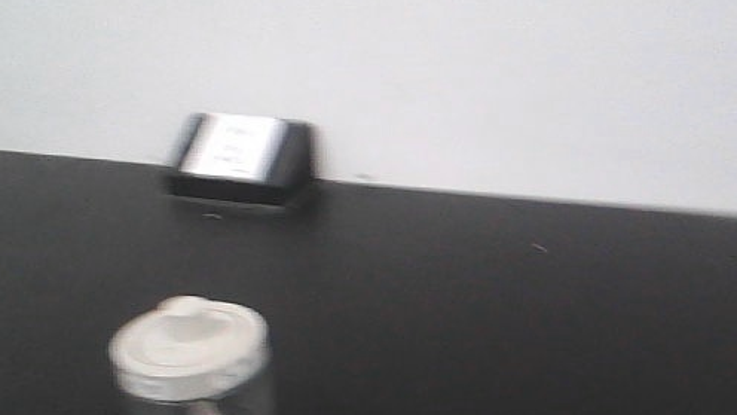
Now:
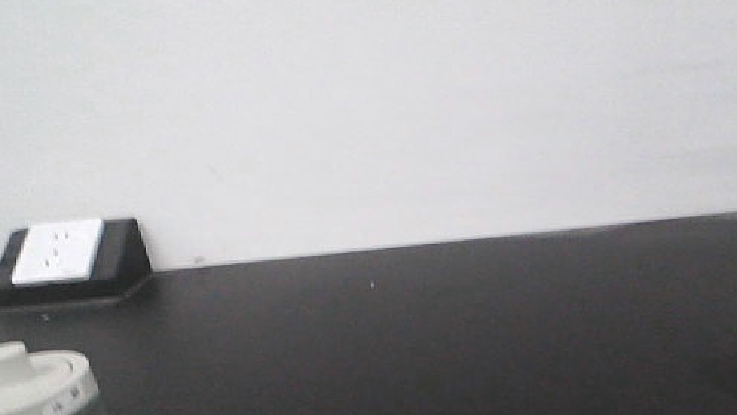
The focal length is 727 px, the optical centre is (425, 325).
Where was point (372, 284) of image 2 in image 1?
[540, 248]
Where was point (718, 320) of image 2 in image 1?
out of view
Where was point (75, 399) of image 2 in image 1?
[244, 369]
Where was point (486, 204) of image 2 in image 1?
[683, 174]
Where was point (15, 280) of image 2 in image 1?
[190, 169]
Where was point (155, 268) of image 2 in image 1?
[319, 176]
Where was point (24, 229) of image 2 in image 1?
[201, 114]
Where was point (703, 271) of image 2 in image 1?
out of view
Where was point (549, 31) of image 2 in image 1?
out of view
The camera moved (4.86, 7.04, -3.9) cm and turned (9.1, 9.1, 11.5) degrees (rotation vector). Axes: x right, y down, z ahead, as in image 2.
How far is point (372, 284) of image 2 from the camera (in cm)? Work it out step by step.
In image 1: (540, 248)
Lens distortion: small
Corrected for the turn = (540, 248) rotated by (-9.1, -9.1, -11.5) degrees = (418, 354)
Parallax in y = 354 - 284 = 70 px
Pixels from centre = 354 - 325 = 29 px
Depth = (focal length * move down - pixels from centre * move ahead) / parallax = (727 * 7.04 - 29 * (-3.9)) / 70 = (5118.08 - (-113.1)) / 70 = 5231.18 / 70 = 74.7 cm
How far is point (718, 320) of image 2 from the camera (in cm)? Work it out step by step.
In image 1: out of view, so can't triangulate
Depth: about 58.2 cm
